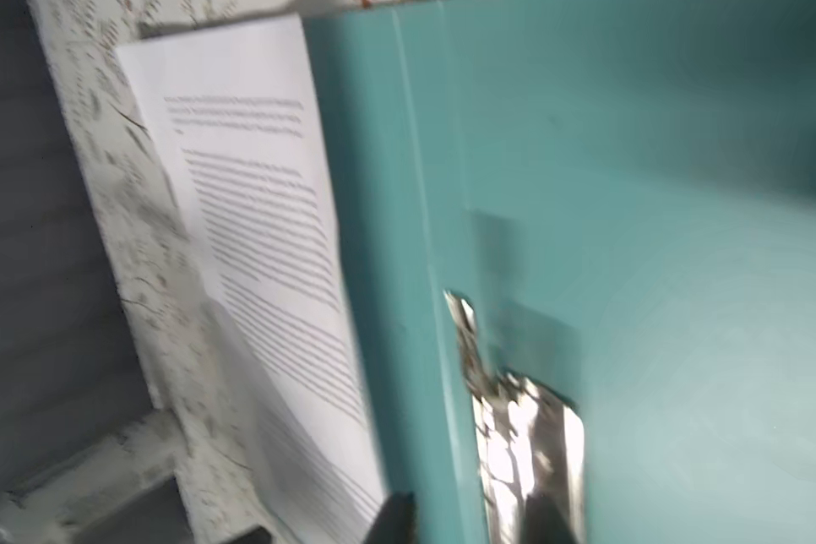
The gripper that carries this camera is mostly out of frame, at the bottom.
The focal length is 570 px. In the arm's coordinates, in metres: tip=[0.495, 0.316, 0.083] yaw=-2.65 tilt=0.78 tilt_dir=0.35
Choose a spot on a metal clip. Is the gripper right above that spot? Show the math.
Metal clip: at (531, 432)
Going straight down, the gripper lands at: (652, 349)
Offset right in the picture ~ -0.034 m
Offset up in the picture ~ -0.045 m
Picture right, in the arm's axes = (cos(yaw), sin(yaw)) = (cos(-2.65), sin(-2.65)) = (-0.882, -0.472)
Picture up, in the arm's axes = (-sin(yaw), cos(yaw)) = (0.472, -0.882)
Move = offset right * picture right + offset up * picture up = -0.034 * (-0.882, -0.472) + (-0.045) * (0.472, -0.882) = (0.009, 0.056) m
New position = tip + move = (0.495, 0.316) + (0.009, 0.056) = (0.504, 0.372) m
Distance to move = sqrt(0.009**2 + 0.056**2) = 0.057 m
Lined up (within 0.02 m)? 0.057 >= 0.02, so no
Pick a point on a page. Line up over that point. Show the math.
Page: at (222, 84)
Going straight down, the gripper lands at: (652, 349)
Offset right in the picture ~ -0.216 m
Offset up in the picture ~ 0.034 m
Picture right, in the arm's axes = (cos(yaw), sin(yaw)) = (cos(-2.65), sin(-2.65)) = (-0.882, -0.472)
Picture up, in the arm's axes = (-sin(yaw), cos(yaw)) = (0.472, -0.882)
Move = offset right * picture right + offset up * picture up = -0.216 * (-0.882, -0.472) + 0.034 * (0.472, -0.882) = (0.207, 0.072) m
New position = tip + move = (0.495, 0.316) + (0.207, 0.072) = (0.702, 0.388) m
Distance to move = sqrt(0.207**2 + 0.072**2) = 0.219 m
Already lined up (within 0.02 m)? 0.219 >= 0.02, so no
